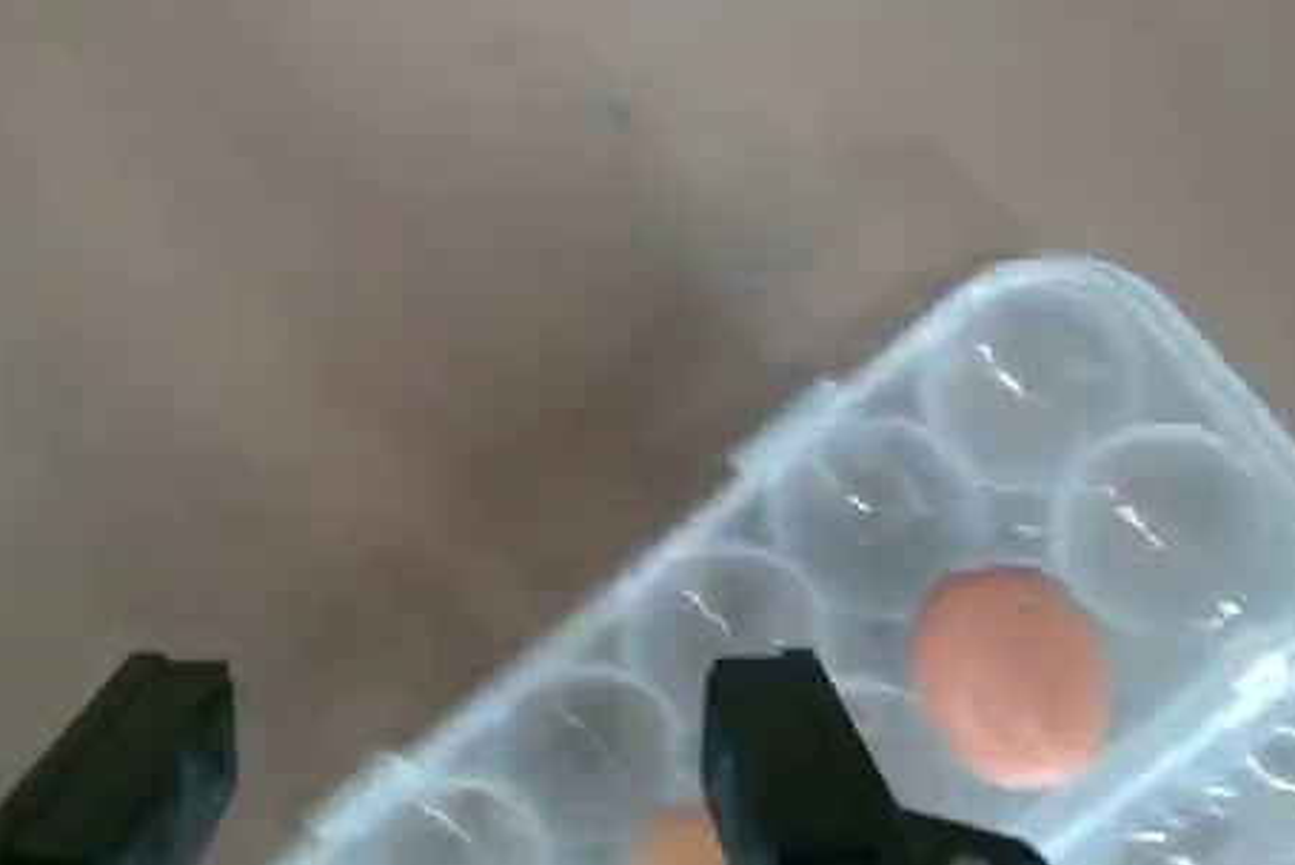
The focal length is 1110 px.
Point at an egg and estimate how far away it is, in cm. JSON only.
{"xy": [1011, 675], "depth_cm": 25.0}
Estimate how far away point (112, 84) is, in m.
0.293
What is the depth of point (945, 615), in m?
0.261
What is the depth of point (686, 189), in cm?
28.4
